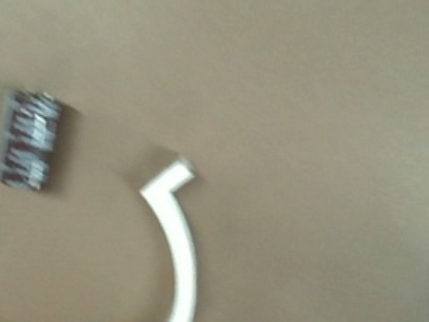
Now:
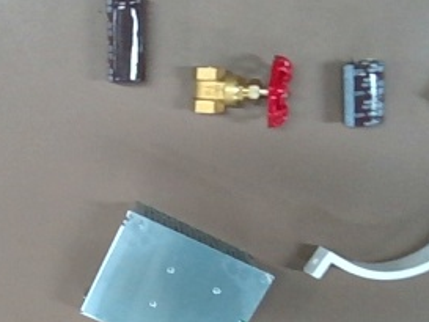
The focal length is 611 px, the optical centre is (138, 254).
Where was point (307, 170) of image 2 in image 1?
out of view
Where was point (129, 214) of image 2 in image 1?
out of view
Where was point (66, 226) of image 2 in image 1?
out of view
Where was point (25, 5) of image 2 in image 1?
out of view
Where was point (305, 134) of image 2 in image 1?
out of view
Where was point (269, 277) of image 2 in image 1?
out of view
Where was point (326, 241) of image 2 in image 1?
out of view
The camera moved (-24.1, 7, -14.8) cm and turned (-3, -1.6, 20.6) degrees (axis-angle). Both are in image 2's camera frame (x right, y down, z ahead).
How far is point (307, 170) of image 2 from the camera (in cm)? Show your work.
Same point in image 1: out of view, so can't triangulate
Depth by eye ≈ 50.2 cm
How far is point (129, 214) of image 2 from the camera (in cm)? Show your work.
Same point in image 1: out of view, so can't triangulate
Depth by eye ≈ 47.7 cm
